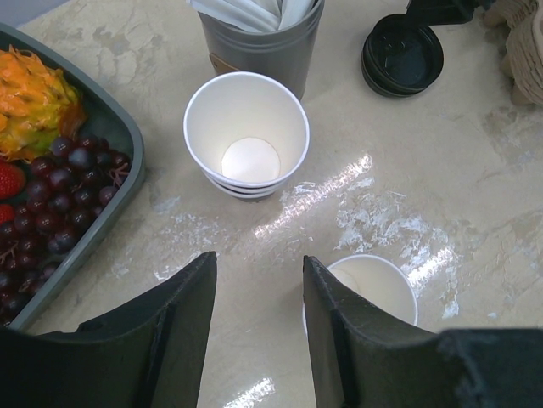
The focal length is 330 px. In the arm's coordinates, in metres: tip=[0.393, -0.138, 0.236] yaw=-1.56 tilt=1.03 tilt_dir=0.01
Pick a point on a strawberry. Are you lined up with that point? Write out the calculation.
Strawberry: pixel (12, 176)
Where the gripper would land if lowered straight down: (267, 267)
Offset right in the image ~ -0.258 m
Offset up in the image ~ 0.088 m
Image right, in the arm's axes = (cos(yaw), sin(yaw)) = (cos(-1.56), sin(-1.56)) = (0.011, -1.000)
Image up, in the arm's axes = (-sin(yaw), cos(yaw)) = (1.000, 0.011)
Move = offset right * image right + offset up * image up = -0.258 * (0.011, -1.000) + 0.088 * (1.000, 0.011) = (0.085, 0.259) m
New position = tip + move = (0.393, -0.138) + (0.085, 0.259) = (0.478, 0.121) m
Length of the move = sqrt(0.085**2 + 0.259**2) = 0.273 m
Lined up (within 0.02 m)? 0.273 >= 0.02, so no
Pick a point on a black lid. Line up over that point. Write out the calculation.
Black lid: pixel (402, 54)
Where the gripper would land if lowered straight down: (267, 267)
Offset right in the image ~ 0.157 m
Offset up in the image ~ 0.243 m
Image right, in the arm's axes = (cos(yaw), sin(yaw)) = (cos(-1.56), sin(-1.56)) = (0.011, -1.000)
Image up, in the arm's axes = (-sin(yaw), cos(yaw)) = (1.000, 0.011)
Move = offset right * image right + offset up * image up = 0.157 * (0.011, -1.000) + 0.243 * (1.000, 0.011) = (0.245, -0.154) m
New position = tip + move = (0.393, -0.138) + (0.245, -0.154) = (0.638, -0.292) m
Length of the move = sqrt(0.245**2 + (-0.154)**2) = 0.289 m
Already lined up (within 0.02 m)? 0.289 >= 0.02, so no
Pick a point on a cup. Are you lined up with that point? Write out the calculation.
Cup: pixel (246, 125)
Where the gripper would land if lowered straight down: (267, 267)
Offset right in the image ~ -0.020 m
Offset up in the image ~ 0.129 m
Image right, in the arm's axes = (cos(yaw), sin(yaw)) = (cos(-1.56), sin(-1.56)) = (0.011, -1.000)
Image up, in the arm's axes = (-sin(yaw), cos(yaw)) = (1.000, 0.011)
Move = offset right * image right + offset up * image up = -0.020 * (0.011, -1.000) + 0.129 * (1.000, 0.011) = (0.129, 0.021) m
New position = tip + move = (0.393, -0.138) + (0.129, 0.021) = (0.522, -0.117) m
Length of the move = sqrt(0.129**2 + 0.021**2) = 0.131 m
Lined up (within 0.02 m)? 0.131 >= 0.02, so no
